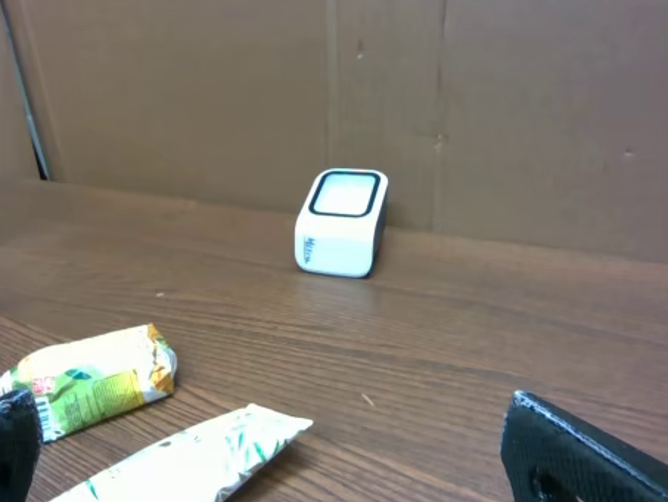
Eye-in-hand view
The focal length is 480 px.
Q1. After mirroring the image top-to-bottom, on which side of the gripper, right or left, would the white barcode scanner sit?
A1. right

Q2. Which should a helper touch first if told to work through the objects from right to left in this photo, the packet seen at (x=101, y=375) or the white barcode scanner?
A2. the white barcode scanner

Q3. If a function returns true when its first argument is nearer the camera, does `check(the packet seen at (x=101, y=375), the white barcode scanner)` return true?
A3. yes

Q4. Swiping the packet seen at (x=101, y=375) toward the gripper: left or right, from the camera's view?
A4. right

Q5. Which of the packet seen at (x=101, y=375) or the white barcode scanner has the larger y coordinate if y increases downward in the image?
A5. the packet

Q6. Which of the white barcode scanner or the packet seen at (x=101, y=375) would a ball rolled straight from the camera at constant speed hit first, if aimed at each in turn?
A6. the packet

